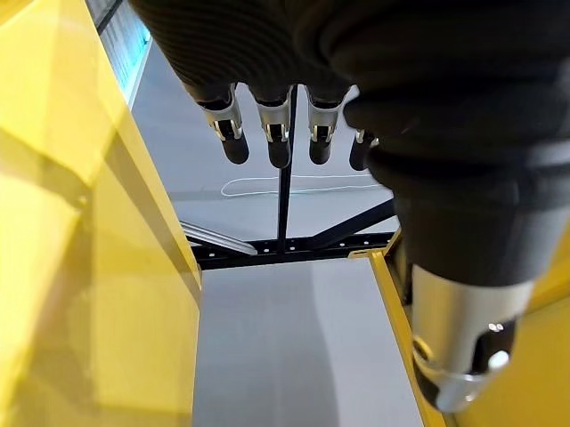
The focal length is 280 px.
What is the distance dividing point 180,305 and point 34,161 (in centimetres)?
23.7

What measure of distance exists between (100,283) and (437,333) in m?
0.197

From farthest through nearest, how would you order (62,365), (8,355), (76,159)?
(76,159) > (62,365) > (8,355)

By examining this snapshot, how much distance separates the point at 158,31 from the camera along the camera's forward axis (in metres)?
0.073

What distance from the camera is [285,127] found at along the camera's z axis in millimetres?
174

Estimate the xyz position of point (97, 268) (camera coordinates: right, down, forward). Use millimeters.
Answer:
(-125, 25, 181)

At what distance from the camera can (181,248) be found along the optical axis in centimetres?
36.9

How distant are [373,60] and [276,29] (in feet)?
0.106

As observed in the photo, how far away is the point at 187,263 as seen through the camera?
0.392 m

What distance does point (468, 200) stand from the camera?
0.166ft

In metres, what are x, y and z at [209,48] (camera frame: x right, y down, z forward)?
(-0.022, -0.050, 0.077)

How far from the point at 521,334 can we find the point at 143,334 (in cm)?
39.7

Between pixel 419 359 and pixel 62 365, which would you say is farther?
pixel 62 365

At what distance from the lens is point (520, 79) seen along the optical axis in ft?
0.139

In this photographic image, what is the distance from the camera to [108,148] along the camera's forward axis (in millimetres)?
208

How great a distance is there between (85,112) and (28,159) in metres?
0.069

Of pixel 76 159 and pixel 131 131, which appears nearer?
pixel 76 159

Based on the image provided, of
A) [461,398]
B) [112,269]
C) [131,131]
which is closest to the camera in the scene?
[461,398]

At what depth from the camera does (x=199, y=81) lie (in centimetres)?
9.2

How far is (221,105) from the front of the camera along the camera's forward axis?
4.94 inches

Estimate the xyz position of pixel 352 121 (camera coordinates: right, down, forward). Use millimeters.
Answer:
(14, -25, 65)

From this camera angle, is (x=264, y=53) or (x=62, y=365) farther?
(x=62, y=365)

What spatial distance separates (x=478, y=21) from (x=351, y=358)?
78.8 centimetres
